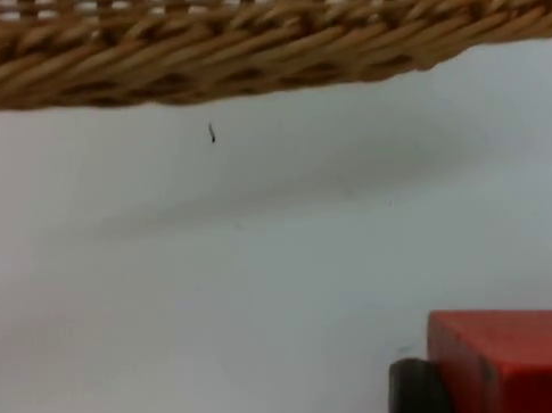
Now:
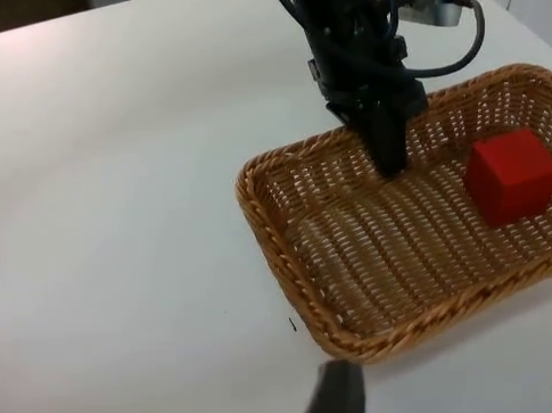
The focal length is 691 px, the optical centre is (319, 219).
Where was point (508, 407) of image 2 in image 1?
[434, 278]
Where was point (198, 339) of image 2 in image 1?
[81, 122]
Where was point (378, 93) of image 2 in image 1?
out of view
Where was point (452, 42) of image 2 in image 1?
out of view
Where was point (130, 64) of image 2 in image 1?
out of view
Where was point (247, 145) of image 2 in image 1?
out of view
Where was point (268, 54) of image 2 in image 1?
out of view
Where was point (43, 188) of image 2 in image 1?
out of view
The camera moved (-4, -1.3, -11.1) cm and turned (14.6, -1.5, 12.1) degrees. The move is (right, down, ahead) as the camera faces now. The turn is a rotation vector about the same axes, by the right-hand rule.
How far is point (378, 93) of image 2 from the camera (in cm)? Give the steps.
In image 1: out of view, so can't triangulate
Depth by eye ≈ 52.8 cm
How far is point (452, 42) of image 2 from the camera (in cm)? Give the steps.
In image 1: out of view, so can't triangulate
Depth by eye ≈ 82.7 cm
